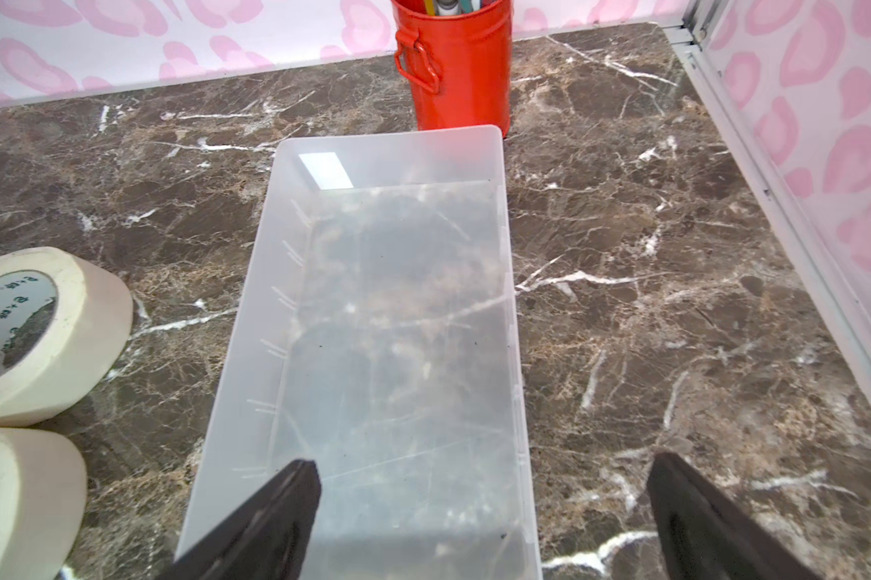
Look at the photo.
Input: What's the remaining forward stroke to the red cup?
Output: 21.9 centimetres
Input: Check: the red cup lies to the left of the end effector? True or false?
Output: true
